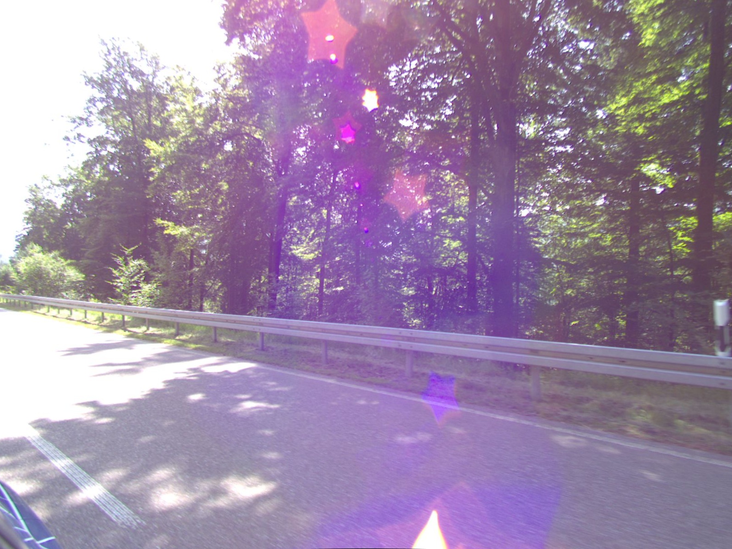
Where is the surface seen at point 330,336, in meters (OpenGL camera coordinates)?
(-0.62, -1.07, -8.08)

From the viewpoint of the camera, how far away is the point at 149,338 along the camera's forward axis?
477 inches

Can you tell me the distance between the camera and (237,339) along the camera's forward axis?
11.9m

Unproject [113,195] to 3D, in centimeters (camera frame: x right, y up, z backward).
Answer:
(-2830, 858, -5137)

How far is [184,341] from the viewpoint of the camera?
11.5 meters

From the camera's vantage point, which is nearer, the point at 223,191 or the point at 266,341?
the point at 266,341

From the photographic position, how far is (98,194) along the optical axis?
50.1 m

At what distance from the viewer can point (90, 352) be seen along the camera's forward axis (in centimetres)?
973

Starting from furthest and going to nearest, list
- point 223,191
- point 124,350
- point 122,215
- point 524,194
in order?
point 122,215, point 223,191, point 524,194, point 124,350

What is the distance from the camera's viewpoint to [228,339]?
11.7 m

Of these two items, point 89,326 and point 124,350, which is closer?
point 124,350

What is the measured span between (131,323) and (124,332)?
423 cm

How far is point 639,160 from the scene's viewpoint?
51.5 ft

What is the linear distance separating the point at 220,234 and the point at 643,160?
23736 millimetres

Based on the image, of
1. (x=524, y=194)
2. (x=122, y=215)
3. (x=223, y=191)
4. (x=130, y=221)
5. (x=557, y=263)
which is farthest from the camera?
(x=130, y=221)

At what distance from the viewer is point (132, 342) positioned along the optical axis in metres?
11.6

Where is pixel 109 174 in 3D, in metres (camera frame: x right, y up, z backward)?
(-28.67, 10.81, -51.20)

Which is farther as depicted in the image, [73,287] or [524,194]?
[73,287]

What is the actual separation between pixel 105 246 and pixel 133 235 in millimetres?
3372

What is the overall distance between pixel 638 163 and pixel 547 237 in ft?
23.8

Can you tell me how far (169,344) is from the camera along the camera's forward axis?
1119cm

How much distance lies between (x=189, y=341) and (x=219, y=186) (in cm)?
1935

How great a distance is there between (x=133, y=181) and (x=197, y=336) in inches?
1842
